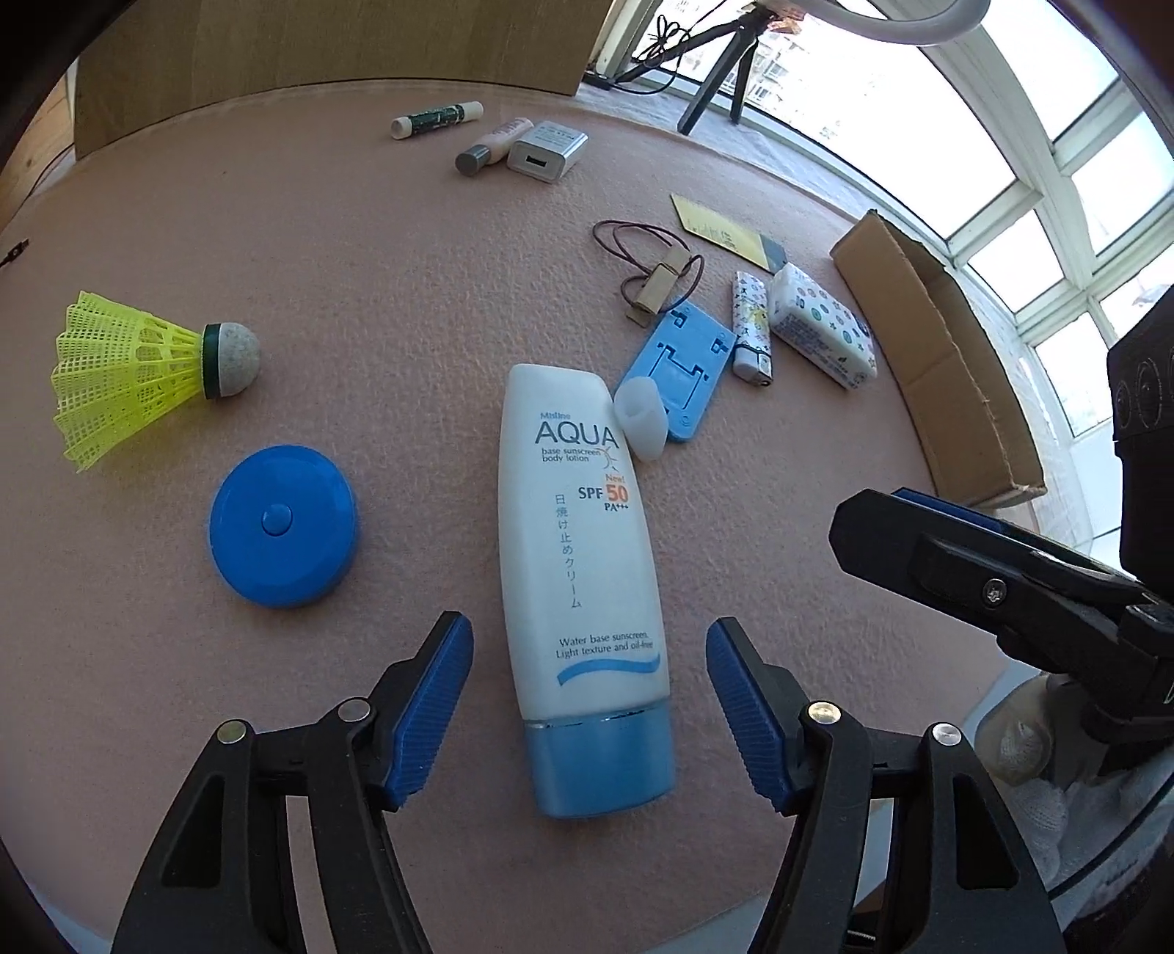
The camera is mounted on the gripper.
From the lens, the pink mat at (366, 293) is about 15.8 cm away.
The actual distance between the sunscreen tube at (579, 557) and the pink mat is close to 14.1 cm.
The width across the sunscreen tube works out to 4.5 cm.
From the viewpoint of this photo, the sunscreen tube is 12.4 cm away.
